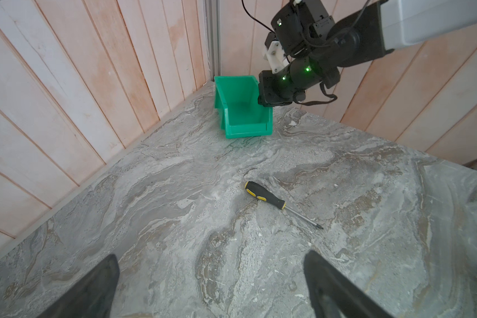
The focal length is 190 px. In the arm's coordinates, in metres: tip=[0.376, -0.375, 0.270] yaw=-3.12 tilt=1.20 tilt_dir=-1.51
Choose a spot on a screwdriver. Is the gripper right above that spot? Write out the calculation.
Screwdriver: pixel (254, 188)
Where the gripper would land: (227, 311)
Offset right in the image ≈ 0.068 m
Offset up in the image ≈ 0.185 m
Image right, in the arm's axes = (cos(yaw), sin(yaw)) = (cos(-3.12), sin(-3.12)) = (-1.000, -0.022)
Image up, in the arm's axes = (-sin(yaw), cos(yaw)) = (0.022, -1.000)
Move = offset right × image right + offset up × image up = 0.068 × (-1.000, -0.022) + 0.185 × (0.022, -1.000) = (-0.064, -0.186) m
New position = tip + move = (0.376, -0.375) + (-0.064, -0.186) = (0.312, -0.561) m
Length of the move = √((-0.064)² + (-0.186)²) = 0.197 m
Lined up (within 0.02 m)? 0.197 ≥ 0.02, so no
